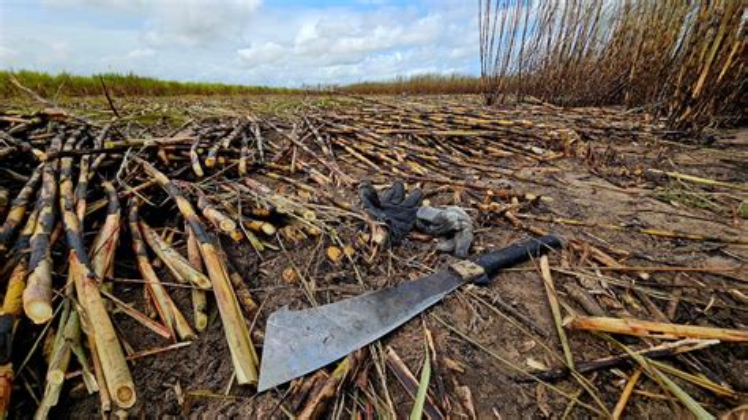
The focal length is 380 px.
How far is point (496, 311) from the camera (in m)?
0.589
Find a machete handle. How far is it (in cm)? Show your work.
Pixel: (516, 255)
Opposite edges: (482, 266), (559, 239)
Span in pixels = √((559 − 482)² + (266 − 239)²) = 82 px
Real span ≈ 14.8 cm
Depth = focal length × real span / span in pixels = 380 × 14.8 / 82 = 68.6 cm
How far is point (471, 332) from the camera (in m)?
0.561
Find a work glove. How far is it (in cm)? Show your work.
Pixel: (392, 207)
Opposite edges: (362, 183), (414, 226)
Span in pixels = √((414 − 362)² + (226 − 183)²) = 67 px
Real span ≈ 14.2 cm
Depth = focal length × real span / span in pixels = 380 × 14.2 / 67 = 80.5 cm
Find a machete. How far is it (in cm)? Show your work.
Pixel: (371, 315)
Opposite edges: (261, 365), (557, 239)
Span in pixels = √((557 − 261)² + (365 − 239)²) = 322 px
Real span ≈ 45.4 cm
Depth = focal length × real span / span in pixels = 380 × 45.4 / 322 = 53.6 cm
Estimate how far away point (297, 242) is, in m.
0.706
